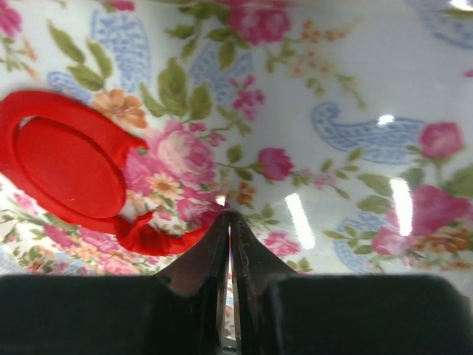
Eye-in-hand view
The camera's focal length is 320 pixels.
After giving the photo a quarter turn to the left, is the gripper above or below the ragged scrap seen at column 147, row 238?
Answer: above
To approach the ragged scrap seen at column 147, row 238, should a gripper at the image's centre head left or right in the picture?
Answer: left
